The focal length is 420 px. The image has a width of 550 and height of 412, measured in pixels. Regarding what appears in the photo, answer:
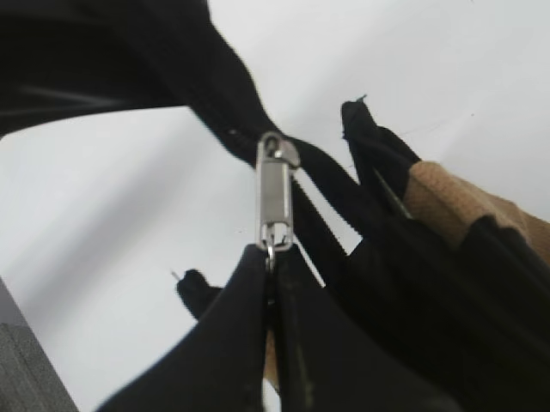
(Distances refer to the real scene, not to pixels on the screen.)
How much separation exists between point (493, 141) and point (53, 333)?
40.9 cm

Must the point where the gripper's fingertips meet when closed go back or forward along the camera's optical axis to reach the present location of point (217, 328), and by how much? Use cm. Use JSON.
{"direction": "back", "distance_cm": 4.4}

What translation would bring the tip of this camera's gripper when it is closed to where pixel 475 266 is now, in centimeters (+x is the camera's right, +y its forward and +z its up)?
(6.3, 1.0, 0.2)

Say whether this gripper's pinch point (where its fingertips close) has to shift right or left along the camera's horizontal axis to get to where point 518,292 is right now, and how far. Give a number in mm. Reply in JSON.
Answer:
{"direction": "right", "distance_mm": 70}

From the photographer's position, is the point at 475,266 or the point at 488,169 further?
the point at 488,169

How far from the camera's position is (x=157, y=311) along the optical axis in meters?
0.362

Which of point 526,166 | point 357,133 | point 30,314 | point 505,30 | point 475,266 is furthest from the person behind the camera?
point 30,314

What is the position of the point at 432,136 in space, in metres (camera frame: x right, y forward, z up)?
(0.122, 0.332, 0.042)

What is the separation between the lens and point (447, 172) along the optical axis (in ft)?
0.449

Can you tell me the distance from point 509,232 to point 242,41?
37.4 centimetres

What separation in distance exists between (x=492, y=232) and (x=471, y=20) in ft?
0.972

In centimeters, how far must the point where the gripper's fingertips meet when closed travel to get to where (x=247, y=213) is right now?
24.5

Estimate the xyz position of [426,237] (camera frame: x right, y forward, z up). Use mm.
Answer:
(50, 141, -16)

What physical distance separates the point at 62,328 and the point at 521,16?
1.568 ft

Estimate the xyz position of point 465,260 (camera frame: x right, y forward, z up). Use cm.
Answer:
(6.0, 13.4, -2.2)

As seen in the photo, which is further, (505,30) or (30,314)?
(30,314)

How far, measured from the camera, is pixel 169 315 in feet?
1.166

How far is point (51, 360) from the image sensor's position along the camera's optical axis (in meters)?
0.380

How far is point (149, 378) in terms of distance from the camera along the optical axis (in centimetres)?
6.2

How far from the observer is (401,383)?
0.197 ft

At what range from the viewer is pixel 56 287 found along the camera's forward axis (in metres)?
0.410

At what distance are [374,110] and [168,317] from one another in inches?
9.71

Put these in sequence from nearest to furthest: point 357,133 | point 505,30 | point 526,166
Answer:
point 357,133
point 526,166
point 505,30

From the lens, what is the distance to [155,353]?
1.141 feet

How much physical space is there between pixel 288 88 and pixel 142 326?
250 millimetres

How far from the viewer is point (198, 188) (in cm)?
39.4
